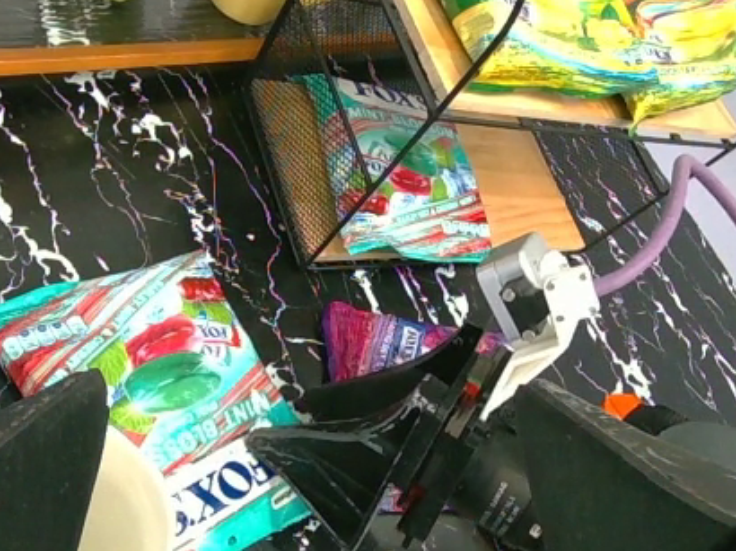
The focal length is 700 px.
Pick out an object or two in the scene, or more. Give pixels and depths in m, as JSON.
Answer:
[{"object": "blue-and-cream mug", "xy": [115, 548], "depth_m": 0.228}]

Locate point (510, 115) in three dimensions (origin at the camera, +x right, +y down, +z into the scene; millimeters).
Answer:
(79, -89, 401)

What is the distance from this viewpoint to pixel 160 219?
0.432m

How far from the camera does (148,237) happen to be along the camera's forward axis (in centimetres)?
42.2

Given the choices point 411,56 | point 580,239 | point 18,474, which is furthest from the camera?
point 580,239

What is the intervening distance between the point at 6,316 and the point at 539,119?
30.5 centimetres

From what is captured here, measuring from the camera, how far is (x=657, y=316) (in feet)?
2.191

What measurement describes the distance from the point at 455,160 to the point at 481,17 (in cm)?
18.8

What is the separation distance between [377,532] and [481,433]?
0.136 meters

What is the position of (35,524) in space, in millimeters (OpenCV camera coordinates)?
(-53, 39, 106)

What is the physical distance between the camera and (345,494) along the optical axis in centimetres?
33.7

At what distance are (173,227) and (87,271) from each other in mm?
65

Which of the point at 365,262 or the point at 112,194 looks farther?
the point at 365,262

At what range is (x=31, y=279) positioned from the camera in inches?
14.65

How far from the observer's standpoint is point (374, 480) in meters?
0.325

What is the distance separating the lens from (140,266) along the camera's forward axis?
1.346 ft

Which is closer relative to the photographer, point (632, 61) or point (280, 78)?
point (632, 61)

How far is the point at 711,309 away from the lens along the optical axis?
72.3 centimetres
